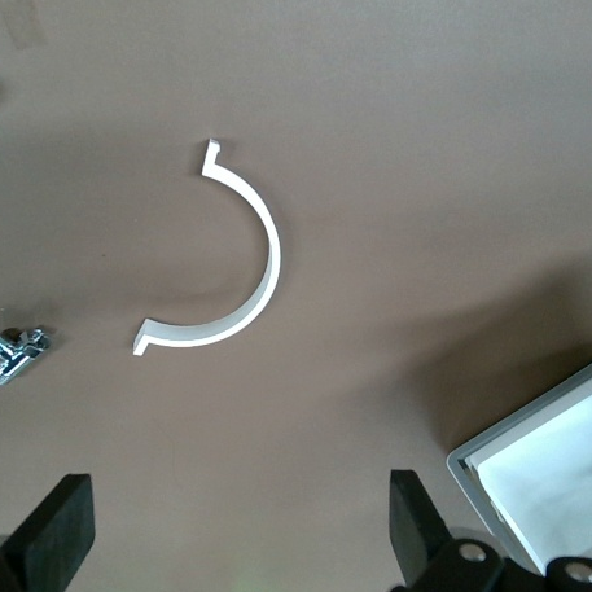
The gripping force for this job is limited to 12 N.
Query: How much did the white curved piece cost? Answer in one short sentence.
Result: I can't tell its price from the photo.
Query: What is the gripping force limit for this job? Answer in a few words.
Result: 12 N
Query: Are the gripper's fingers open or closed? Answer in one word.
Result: Open
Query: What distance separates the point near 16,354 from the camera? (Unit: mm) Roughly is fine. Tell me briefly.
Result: Estimated at 425 mm.
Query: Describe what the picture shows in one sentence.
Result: A white C-shaped piece lies on a plain beige-grey surface, with a shiny metal item at the left edge, part of a grey-rimmed white container at the lower right, and black gripper fingers along the bottom.
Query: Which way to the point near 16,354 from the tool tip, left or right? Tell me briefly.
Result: Confirmed: left.
